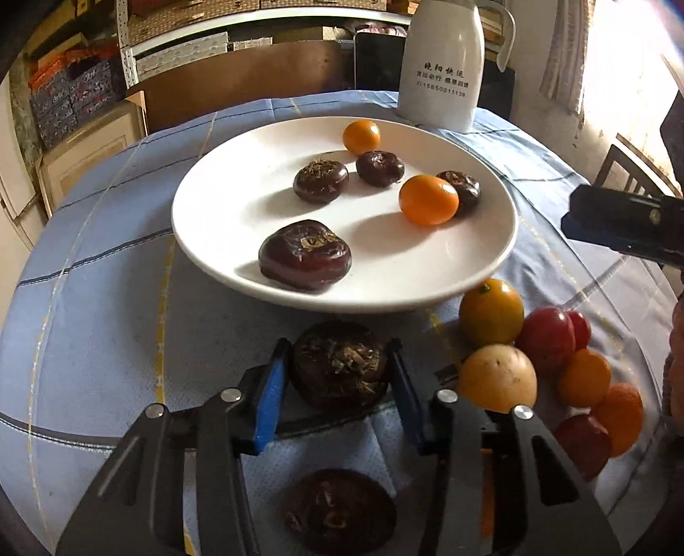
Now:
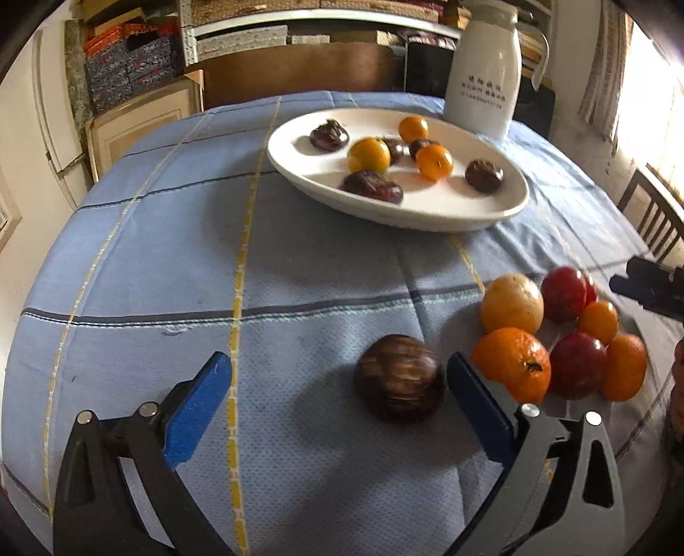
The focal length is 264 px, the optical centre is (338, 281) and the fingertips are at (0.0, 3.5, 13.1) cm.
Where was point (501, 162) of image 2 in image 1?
[474, 169]
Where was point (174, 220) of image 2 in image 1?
[95, 304]
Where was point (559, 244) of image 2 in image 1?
[551, 266]
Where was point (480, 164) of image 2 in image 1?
[450, 178]
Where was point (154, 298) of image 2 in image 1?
[87, 414]
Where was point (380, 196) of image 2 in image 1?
[316, 268]
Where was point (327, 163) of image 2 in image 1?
[254, 207]
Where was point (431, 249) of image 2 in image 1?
[392, 323]
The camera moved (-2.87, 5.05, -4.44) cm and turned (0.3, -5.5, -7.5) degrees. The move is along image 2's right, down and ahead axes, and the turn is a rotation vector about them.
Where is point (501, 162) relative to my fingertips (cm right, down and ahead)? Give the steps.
Match in image 1: (474, 169)
Lens distortion: too large to triangulate
Depth by eye: about 23.0 cm
Right of the camera: about 18.2 cm
Down from the camera: about -13.2 cm
Offset = (right, down, depth) - fingertips = (18.2, -13.2, 23.0) - (0.0, 3.5, 13.1) = (18.2, -16.7, 9.9) cm
Between the fingers? no
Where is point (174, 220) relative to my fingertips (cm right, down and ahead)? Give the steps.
Match in image 1: (95, 304)
Lens distortion: too large to triangulate
Depth by eye: about 19.9 cm
Right of the camera: about -14.8 cm
Down from the camera: about -5.5 cm
Offset = (right, down, depth) - fingertips = (-14.8, -5.5, 19.9) - (0.0, 3.5, 13.1) = (-14.8, -9.0, 6.8) cm
Between the fingers? no
